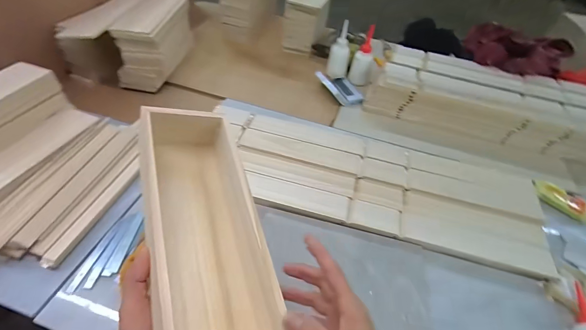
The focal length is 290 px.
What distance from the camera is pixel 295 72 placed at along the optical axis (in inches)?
34.31

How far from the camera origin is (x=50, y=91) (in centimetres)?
58.1

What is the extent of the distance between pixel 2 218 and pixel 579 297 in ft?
3.111

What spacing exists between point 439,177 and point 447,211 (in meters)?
0.076

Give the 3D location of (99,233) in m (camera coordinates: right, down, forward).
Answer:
(-0.336, 0.120, 0.504)

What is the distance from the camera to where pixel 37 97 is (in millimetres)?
563

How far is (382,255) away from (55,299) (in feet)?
1.717

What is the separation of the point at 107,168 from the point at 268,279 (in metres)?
0.449

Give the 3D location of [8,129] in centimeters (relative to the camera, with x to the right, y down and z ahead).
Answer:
(-52.4, -6.6, 53.2)

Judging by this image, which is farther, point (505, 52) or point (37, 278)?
point (505, 52)

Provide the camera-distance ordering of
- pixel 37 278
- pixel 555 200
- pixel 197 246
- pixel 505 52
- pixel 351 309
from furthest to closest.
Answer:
pixel 505 52, pixel 555 200, pixel 37 278, pixel 197 246, pixel 351 309

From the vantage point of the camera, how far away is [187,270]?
0.975ft

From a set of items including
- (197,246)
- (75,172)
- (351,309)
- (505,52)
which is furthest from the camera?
(505,52)

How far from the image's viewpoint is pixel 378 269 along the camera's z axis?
1.641 feet

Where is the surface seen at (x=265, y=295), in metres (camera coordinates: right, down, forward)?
(-0.026, 0.124, 0.276)

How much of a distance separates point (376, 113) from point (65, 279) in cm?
75.6

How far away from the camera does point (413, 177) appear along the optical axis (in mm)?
616

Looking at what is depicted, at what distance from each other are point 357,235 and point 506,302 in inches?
10.29

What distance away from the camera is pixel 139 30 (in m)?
0.699

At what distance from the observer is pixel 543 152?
754 millimetres

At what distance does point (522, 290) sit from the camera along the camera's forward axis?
49.8cm

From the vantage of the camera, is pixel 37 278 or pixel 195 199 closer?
pixel 195 199

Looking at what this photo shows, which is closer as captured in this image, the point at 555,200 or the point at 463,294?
the point at 463,294
